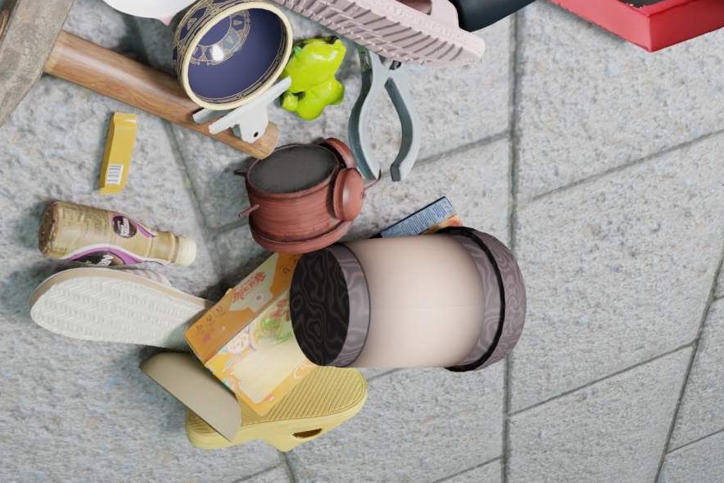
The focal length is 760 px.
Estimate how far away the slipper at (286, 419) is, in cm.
107.0
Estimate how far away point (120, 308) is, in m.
0.86
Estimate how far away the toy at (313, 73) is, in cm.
78.2
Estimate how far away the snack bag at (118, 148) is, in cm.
77.3
